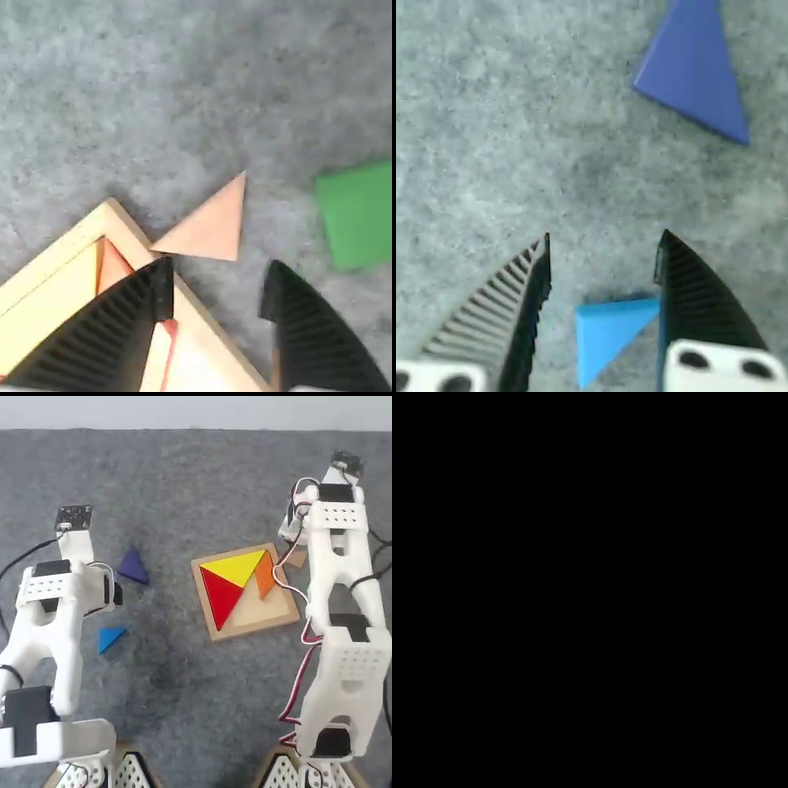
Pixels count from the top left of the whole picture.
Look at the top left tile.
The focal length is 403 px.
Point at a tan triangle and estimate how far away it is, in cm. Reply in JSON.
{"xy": [206, 229], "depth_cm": 15.6}
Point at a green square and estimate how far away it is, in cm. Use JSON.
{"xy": [376, 211], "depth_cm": 14.4}
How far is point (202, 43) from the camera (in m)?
0.148
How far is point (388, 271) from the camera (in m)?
0.157
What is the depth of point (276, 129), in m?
0.151
